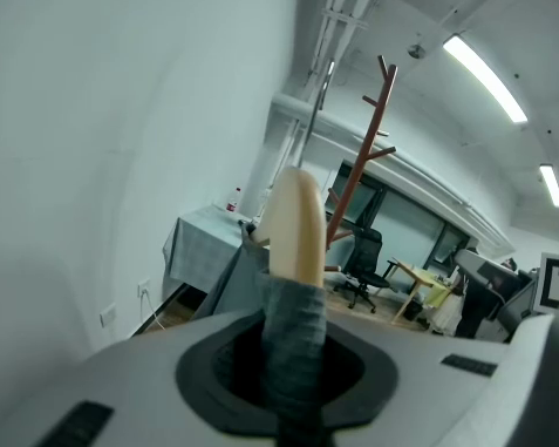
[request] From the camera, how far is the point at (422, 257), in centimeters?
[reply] about 264.4 cm
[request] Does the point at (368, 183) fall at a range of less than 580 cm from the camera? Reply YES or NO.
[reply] YES
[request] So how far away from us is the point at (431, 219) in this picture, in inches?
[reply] about 97.8 in
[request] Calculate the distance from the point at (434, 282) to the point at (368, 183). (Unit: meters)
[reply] about 1.668 m
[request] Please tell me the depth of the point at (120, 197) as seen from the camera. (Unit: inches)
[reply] about 17.2 in
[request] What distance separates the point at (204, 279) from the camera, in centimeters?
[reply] about 91.3 cm
